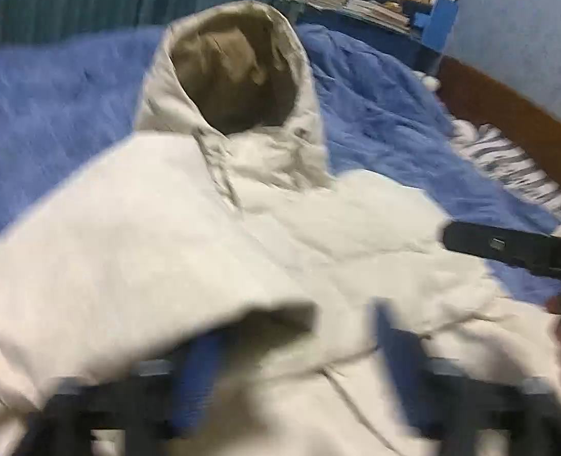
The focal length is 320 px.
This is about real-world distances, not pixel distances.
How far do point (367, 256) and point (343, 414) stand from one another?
0.183 meters

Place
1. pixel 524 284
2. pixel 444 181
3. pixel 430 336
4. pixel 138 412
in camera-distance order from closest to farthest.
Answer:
pixel 138 412 < pixel 430 336 < pixel 524 284 < pixel 444 181

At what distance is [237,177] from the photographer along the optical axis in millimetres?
345

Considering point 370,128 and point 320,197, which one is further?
point 370,128

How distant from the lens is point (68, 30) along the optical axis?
139.9cm

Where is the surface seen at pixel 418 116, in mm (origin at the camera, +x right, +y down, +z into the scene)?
(388, -319, 792)

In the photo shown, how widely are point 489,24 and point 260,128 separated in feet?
4.561

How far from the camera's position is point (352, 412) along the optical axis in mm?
195

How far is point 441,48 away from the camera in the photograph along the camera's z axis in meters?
1.278

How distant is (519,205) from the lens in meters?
0.721

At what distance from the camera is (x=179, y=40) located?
336mm

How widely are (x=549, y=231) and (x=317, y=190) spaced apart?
2.296 feet

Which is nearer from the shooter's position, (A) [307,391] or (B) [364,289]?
(A) [307,391]

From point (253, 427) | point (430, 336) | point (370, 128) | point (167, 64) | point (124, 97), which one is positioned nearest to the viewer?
point (253, 427)

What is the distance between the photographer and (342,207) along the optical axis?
0.393 meters

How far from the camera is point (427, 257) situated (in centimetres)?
35.6

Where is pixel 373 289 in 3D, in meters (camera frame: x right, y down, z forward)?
(0.092, 0.061, 0.298)

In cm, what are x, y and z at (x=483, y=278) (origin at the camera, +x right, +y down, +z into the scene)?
(26.0, 6.5, 34.2)

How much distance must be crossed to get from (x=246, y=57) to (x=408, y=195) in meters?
0.322

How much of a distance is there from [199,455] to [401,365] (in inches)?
5.78

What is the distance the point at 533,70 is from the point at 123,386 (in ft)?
5.017

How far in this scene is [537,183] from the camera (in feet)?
2.759

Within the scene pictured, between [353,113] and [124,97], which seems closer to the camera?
[124,97]
